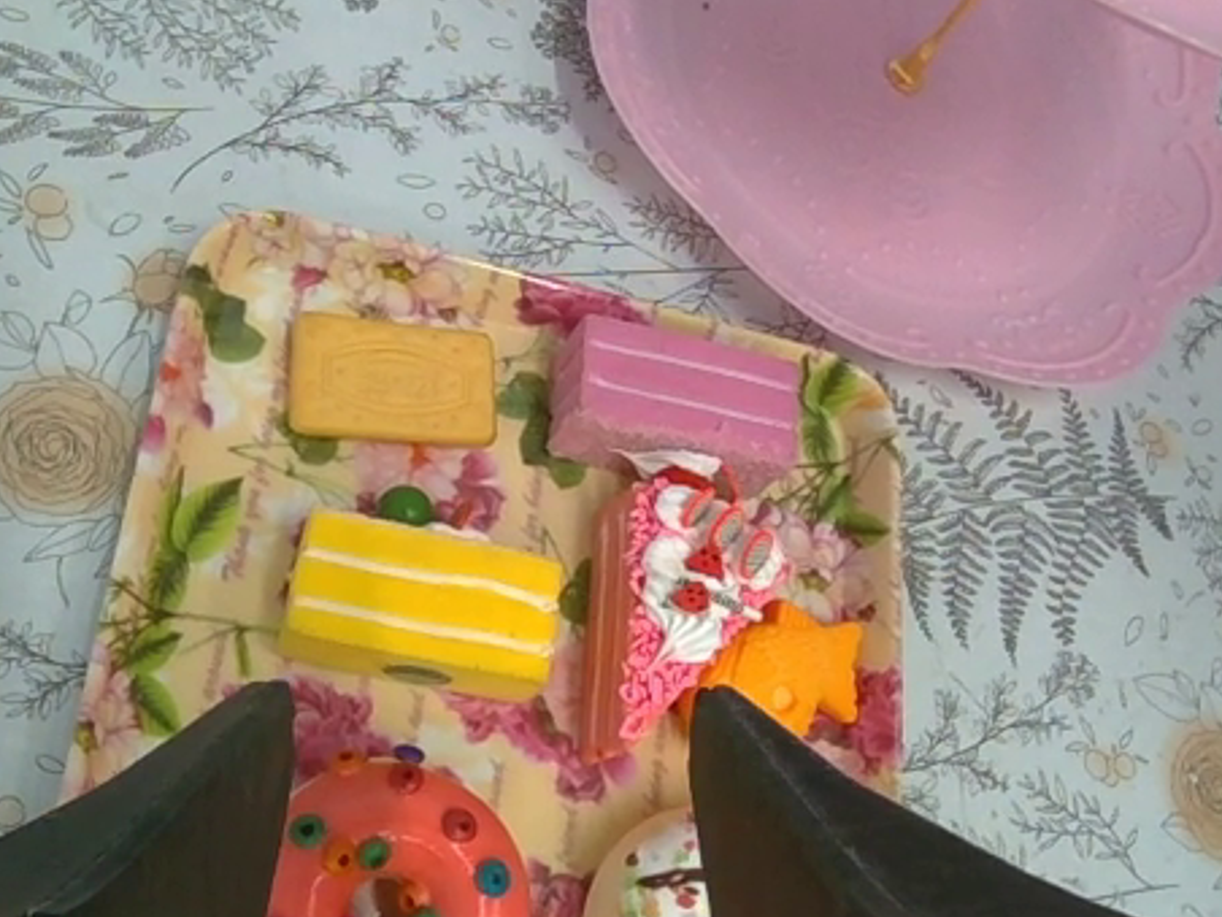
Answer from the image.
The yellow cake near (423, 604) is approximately 0.04 m in width.
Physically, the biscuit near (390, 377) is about 0.06 m in length.
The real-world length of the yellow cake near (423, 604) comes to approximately 0.07 m.
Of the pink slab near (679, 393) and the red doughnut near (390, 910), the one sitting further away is the pink slab.
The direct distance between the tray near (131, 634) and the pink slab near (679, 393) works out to 0.16 m.
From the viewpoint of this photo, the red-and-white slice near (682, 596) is 0.29 m away.
